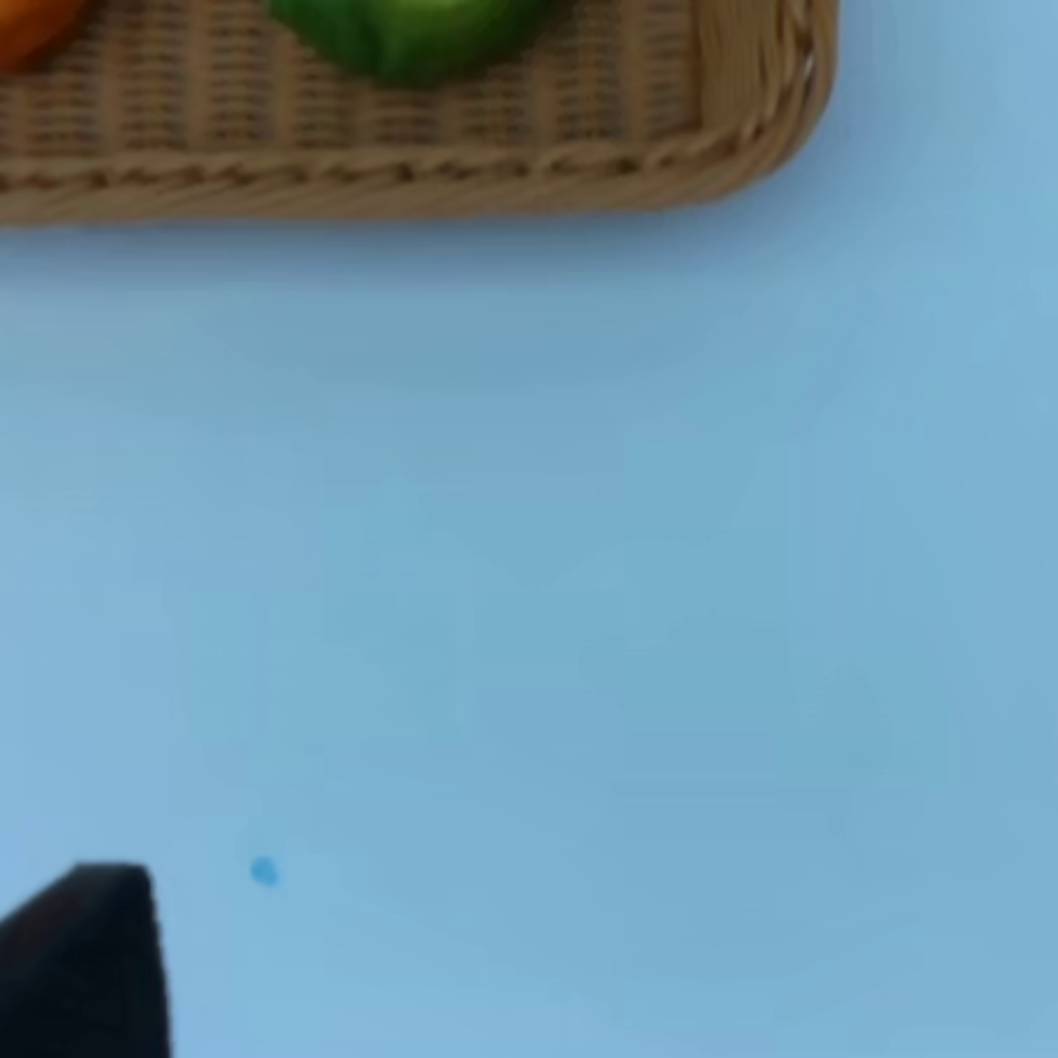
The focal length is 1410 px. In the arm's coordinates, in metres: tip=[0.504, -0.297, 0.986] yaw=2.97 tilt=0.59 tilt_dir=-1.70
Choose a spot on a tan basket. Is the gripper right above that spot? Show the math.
Tan basket: at (343, 179)
Spot straight below the gripper: (670, 874)
Offset right in the picture ≈ -0.075 m
Offset up in the picture ≈ 0.166 m
Picture right, in the arm's axes = (cos(yaw), sin(yaw)) = (cos(2.97), sin(2.97)) = (-0.985, 0.171)
Picture up, in the arm's axes = (-sin(yaw), cos(yaw)) = (-0.171, -0.985)
Move = offset right × picture right + offset up × picture up = -0.075 × (-0.985, 0.171) + 0.166 × (-0.171, -0.985) = (0.045, -0.176) m
Goal = tip + move = (0.504, -0.297) + (0.045, -0.176) = (0.549, -0.473) m
Length of the move = √(0.045² + (-0.176)²) = 0.182 m
Lined up (within 0.02 m)? 0.182 ≥ 0.02, so no
